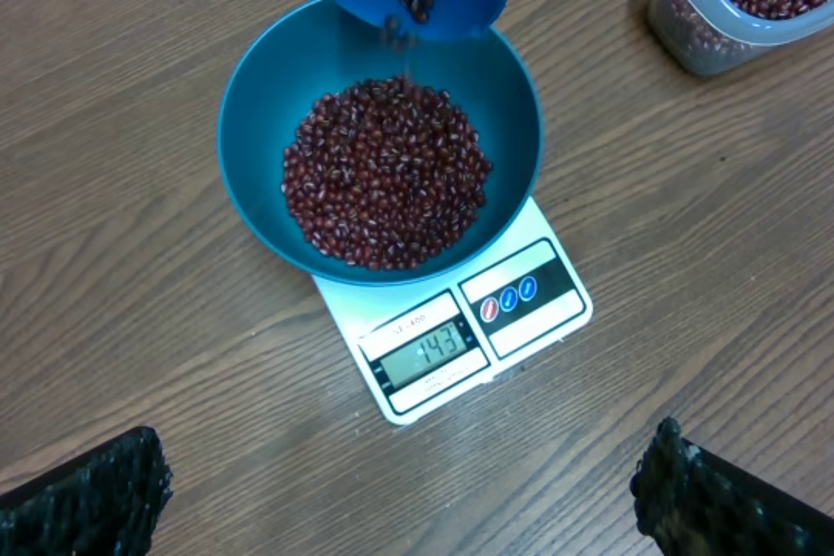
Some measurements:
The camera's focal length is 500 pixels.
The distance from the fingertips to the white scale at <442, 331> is 227 millimeters.
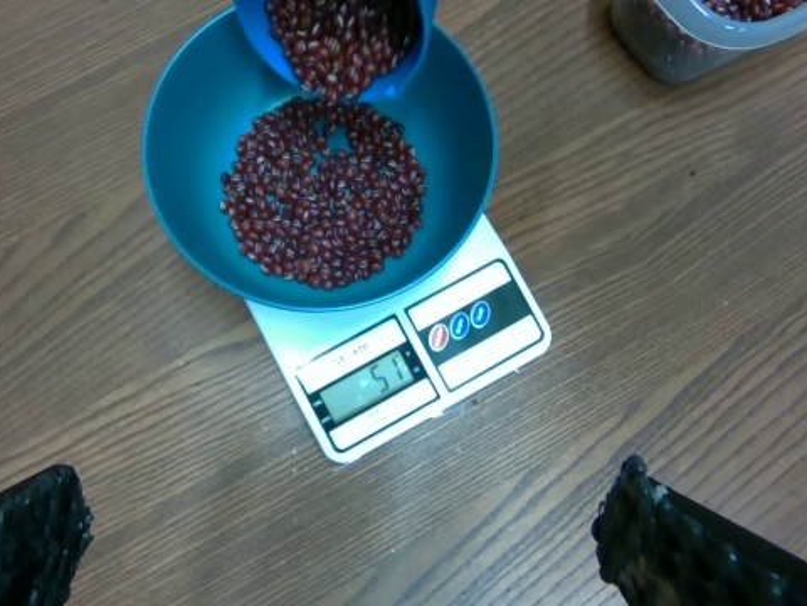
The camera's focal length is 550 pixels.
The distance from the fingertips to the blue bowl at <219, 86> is 262 millimeters.
